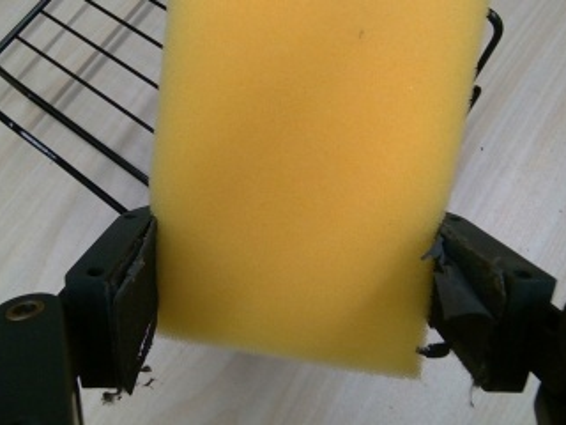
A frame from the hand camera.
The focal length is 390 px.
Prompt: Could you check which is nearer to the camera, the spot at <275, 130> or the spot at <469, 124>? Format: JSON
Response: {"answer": "spot at <275, 130>"}

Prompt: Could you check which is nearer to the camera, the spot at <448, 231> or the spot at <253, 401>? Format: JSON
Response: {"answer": "spot at <448, 231>"}

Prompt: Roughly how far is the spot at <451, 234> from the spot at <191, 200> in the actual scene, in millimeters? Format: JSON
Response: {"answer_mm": 58}

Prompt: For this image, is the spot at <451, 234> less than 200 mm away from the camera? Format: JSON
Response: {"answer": true}

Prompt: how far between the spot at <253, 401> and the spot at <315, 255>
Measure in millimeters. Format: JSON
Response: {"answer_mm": 112}

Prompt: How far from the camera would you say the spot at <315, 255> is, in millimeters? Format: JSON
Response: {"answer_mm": 88}

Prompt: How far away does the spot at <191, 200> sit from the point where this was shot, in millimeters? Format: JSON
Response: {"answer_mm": 87}

